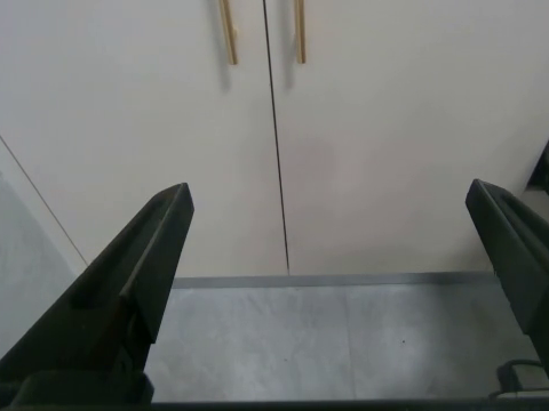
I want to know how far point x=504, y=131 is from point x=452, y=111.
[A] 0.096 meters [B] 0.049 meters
A
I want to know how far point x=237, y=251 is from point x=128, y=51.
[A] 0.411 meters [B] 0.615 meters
A
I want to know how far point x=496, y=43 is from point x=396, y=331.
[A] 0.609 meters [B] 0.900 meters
A
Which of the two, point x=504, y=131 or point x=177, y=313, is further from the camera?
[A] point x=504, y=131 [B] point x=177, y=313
B
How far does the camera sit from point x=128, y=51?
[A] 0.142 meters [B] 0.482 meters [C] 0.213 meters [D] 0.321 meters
B
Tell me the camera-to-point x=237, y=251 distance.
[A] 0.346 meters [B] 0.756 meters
B
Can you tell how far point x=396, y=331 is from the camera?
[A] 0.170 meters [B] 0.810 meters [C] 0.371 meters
B
